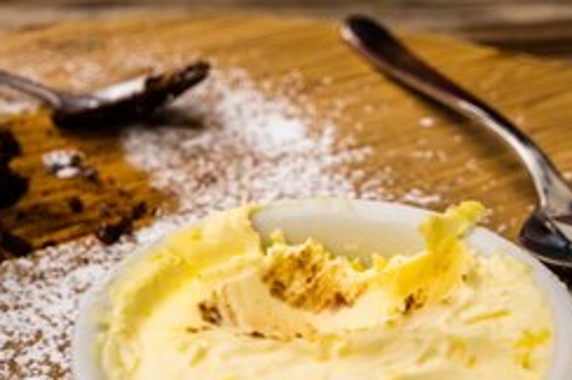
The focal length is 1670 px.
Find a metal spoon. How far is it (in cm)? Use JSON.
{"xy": [561, 205], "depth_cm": 32.8}
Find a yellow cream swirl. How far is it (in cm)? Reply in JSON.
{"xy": [324, 348], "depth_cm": 23.8}
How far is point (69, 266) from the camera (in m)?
0.322
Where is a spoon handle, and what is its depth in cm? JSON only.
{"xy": [462, 104], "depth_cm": 36.4}
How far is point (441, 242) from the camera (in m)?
0.259
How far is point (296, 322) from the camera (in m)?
0.250
